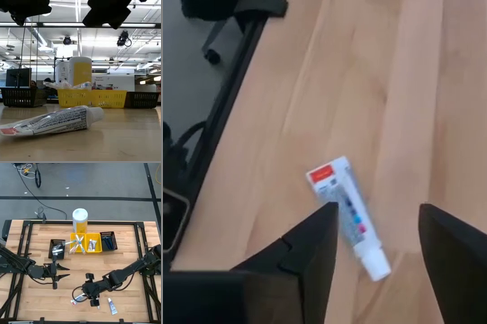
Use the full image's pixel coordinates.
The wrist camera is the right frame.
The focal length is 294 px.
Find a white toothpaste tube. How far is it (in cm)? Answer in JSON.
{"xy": [349, 217], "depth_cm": 21.5}
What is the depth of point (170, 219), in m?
0.219
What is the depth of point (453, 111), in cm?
26.9
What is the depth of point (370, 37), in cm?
30.9
